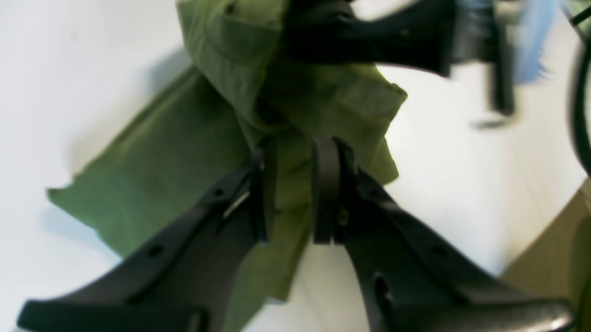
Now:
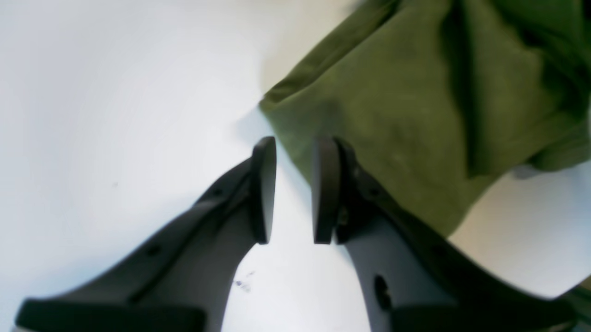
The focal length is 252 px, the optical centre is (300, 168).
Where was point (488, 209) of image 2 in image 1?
[340, 262]
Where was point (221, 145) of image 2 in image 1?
[38, 254]
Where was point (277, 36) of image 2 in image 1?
[106, 133]
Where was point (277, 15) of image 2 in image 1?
[106, 115]
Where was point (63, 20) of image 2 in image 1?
out of view
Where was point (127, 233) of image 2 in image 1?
out of view
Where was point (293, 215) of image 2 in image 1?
hidden
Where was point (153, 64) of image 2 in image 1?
out of view
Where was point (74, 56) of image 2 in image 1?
out of view
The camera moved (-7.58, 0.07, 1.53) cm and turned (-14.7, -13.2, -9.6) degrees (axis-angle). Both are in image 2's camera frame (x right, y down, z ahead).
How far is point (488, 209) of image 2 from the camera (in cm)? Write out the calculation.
Match in image 1: (340, 262)
Lens distortion: small
Without the rotation = (340, 262) rotated by (14.7, 13.2, 9.6) degrees = (387, 207)
Disparity in x = 387 − 488 = -101 px
Pixels from centre = 387 − 300 = 87 px
Depth = (focal length × move right − pixels from centre × move ahead) / disparity = (252 × (-7.58) − 87 × 1.53) / (-101) = (-1910.16 − 133.11) / (-101) = -2043.27 / (-101) = 20.2 cm
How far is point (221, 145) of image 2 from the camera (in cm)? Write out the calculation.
Match in image 1: (38, 254)
Lens distortion: too large to triangulate
Depth ≈ 19.1 cm
